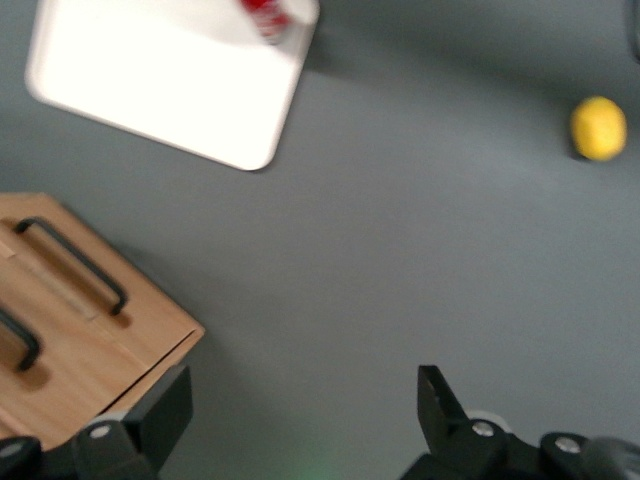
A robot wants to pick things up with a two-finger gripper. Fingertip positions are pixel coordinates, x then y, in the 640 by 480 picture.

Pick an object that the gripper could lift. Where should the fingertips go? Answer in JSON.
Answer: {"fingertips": [[565, 142], [624, 116]]}

